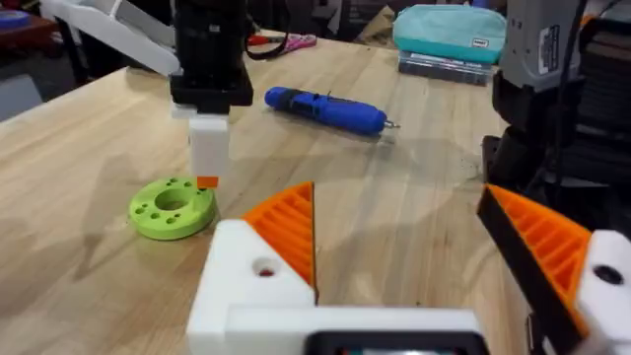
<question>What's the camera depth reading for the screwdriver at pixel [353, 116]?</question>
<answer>approx. 54.6 cm</answer>
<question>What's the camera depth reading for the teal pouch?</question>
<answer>approx. 74.1 cm</answer>
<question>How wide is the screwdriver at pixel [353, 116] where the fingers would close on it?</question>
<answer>approx. 4.3 cm</answer>
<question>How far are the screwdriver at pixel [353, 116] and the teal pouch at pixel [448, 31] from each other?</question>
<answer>approx. 36.1 cm</answer>
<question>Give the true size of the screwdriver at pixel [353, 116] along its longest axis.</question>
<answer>approx. 22.8 cm</answer>
